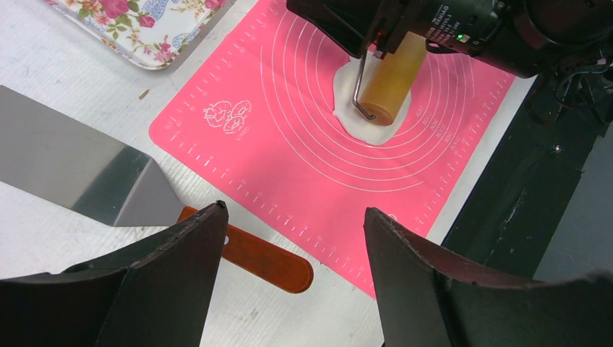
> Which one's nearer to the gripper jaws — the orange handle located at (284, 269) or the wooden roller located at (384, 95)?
Comparing distances from the fingertips to the orange handle located at (284, 269) and to the wooden roller located at (384, 95), the shorter one belongs to the orange handle.
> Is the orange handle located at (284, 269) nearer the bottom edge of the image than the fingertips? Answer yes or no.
Yes.
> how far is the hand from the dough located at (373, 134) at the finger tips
From the end effector fingertips to the dough located at (373, 134) it is 220 millimetres.
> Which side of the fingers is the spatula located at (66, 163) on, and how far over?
In the left-right direction, the spatula located at (66, 163) is displaced from the claw by 203 millimetres left.
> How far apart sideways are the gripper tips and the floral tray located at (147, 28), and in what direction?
The off-center distance of the floral tray located at (147, 28) from the gripper centerline is 145 millimetres left.
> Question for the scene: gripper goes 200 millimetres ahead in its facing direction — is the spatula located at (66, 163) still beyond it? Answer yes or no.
no
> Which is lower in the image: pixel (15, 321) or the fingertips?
In the image, pixel (15, 321) appears lower than the fingertips.
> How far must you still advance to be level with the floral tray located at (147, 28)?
Depth-wise, along the approach, the floral tray located at (147, 28) lies in front of the fingers by 209 millimetres.
